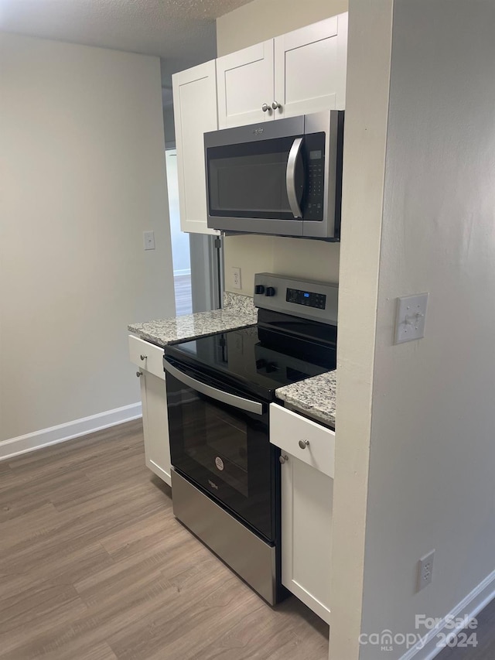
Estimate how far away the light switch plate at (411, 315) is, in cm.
124.6
